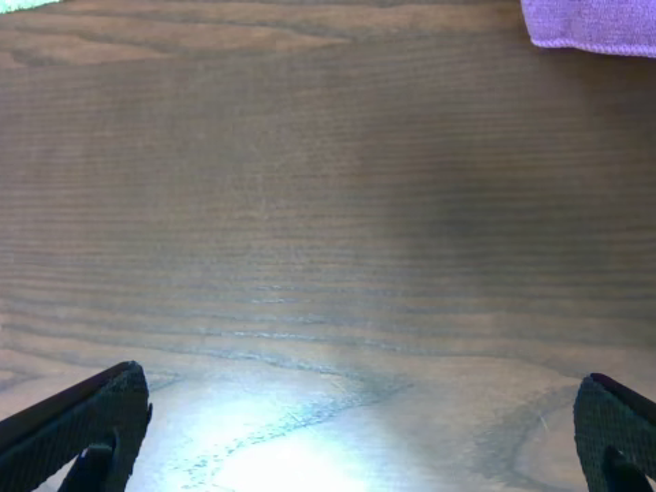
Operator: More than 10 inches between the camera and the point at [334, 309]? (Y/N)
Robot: N
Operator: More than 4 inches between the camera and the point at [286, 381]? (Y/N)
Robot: Y
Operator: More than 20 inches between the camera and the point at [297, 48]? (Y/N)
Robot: N
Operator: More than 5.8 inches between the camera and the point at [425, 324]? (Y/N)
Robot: Y
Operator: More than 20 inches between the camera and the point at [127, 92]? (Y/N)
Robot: N
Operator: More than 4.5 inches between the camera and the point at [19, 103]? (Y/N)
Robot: Y
